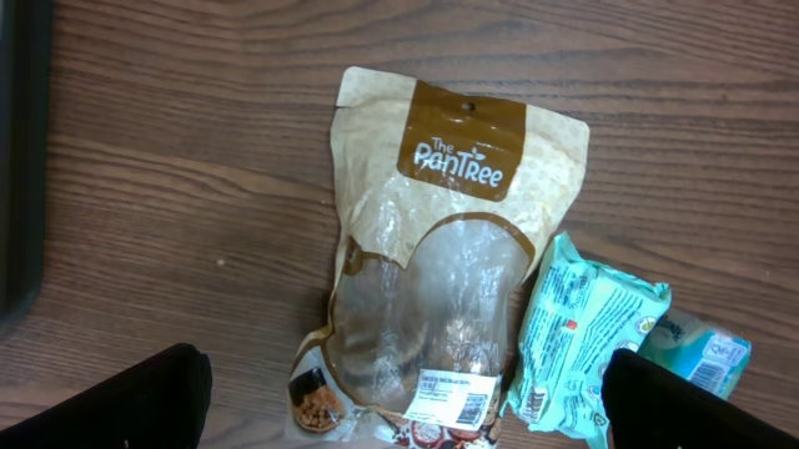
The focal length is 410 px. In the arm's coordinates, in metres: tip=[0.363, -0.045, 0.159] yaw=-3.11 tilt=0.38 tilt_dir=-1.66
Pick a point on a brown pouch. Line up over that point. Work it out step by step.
Brown pouch: at (437, 251)
Where the gripper would land: (388, 267)
Error right in the picture ≈ 0.028 m
Error up in the picture ≈ 0.007 m
Picture right, in the arm's axes = (cos(yaw), sin(yaw)) = (cos(-3.11), sin(-3.11)) = (-1.000, -0.032)
Picture up, in the arm's axes = (-sin(yaw), cos(yaw)) = (0.032, -1.000)
Move = error right × picture right + error up × picture up = 0.028 × (-1.000, -0.032) + 0.007 × (0.032, -1.000) = (-0.028, -0.008) m
Goal = tip + move = (0.363, -0.045) + (-0.028, -0.008) = (0.335, -0.053) m
Distance to move = √((-0.028)² + (-0.008)²) = 0.029 m
Lined up already (within 0.02 m)? 0.029 ≥ 0.02, so no
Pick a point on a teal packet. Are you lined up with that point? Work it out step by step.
Teal packet: at (581, 329)
Where the gripper would land: (388, 267)
Error right in the picture ≈ 0.115 m
Error up in the picture ≈ -0.040 m
Picture right, in the arm's axes = (cos(yaw), sin(yaw)) = (cos(-3.11), sin(-3.11)) = (-1.000, -0.032)
Picture up, in the arm's axes = (-sin(yaw), cos(yaw)) = (0.032, -1.000)
Move = error right × picture right + error up × picture up = 0.115 × (-1.000, -0.032) + (-0.040) × (0.032, -1.000) = (-0.116, 0.036) m
Goal = tip + move = (0.363, -0.045) + (-0.116, 0.036) = (0.247, -0.009) m
Distance to move = √((-0.116)² + 0.036²) = 0.121 m
Lined up (within 0.02 m)? 0.121 ≥ 0.02, so no
